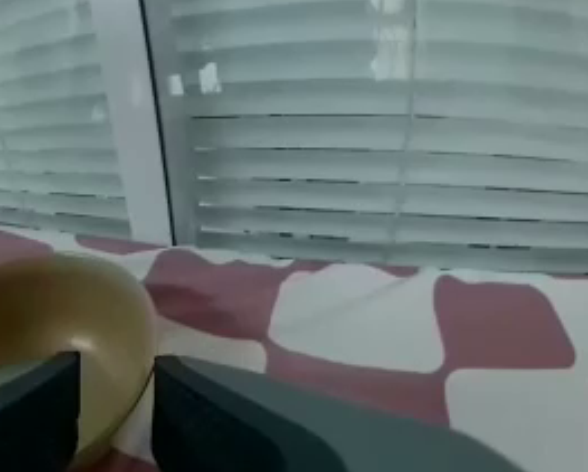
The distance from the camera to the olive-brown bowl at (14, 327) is 124 mm.
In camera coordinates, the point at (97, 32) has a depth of 152 mm.
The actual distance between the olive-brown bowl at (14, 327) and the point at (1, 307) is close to 13 mm.
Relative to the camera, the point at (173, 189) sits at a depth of 223 mm.
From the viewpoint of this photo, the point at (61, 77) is 189 mm away.
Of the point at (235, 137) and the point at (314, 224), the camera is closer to the point at (235, 137).
